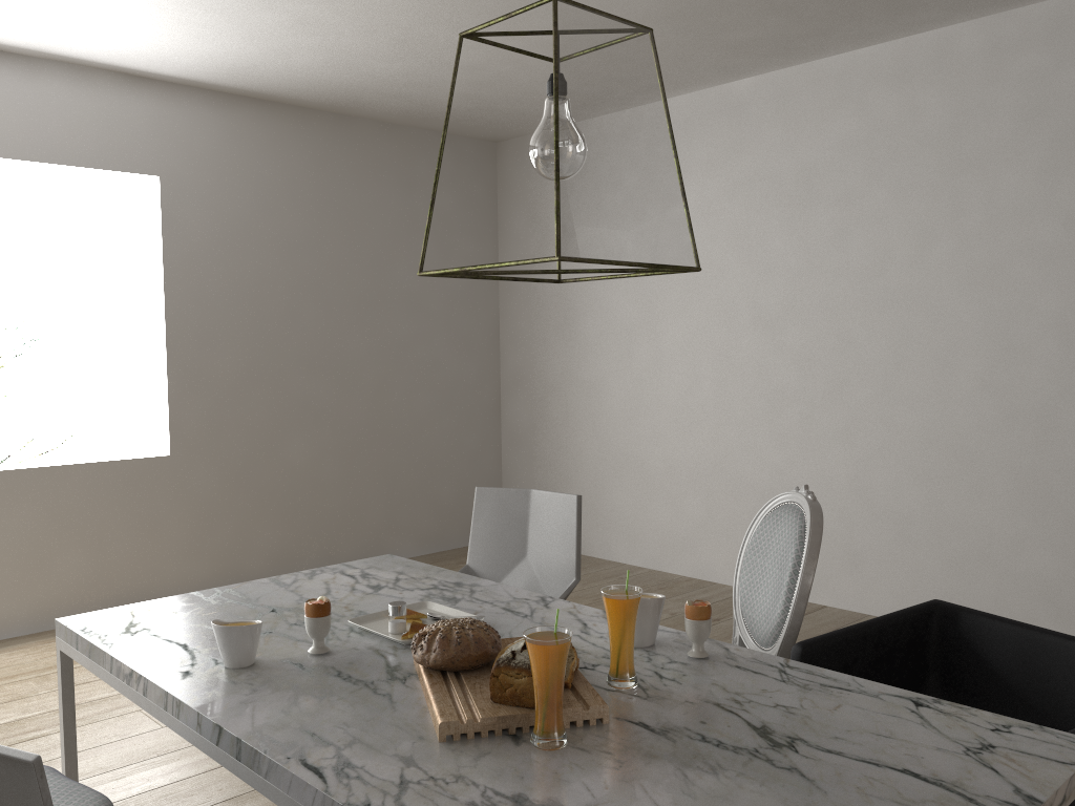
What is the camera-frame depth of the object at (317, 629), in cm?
176.6
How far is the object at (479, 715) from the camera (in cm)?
156.0
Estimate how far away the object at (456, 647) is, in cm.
162.0
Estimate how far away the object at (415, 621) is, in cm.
192.7
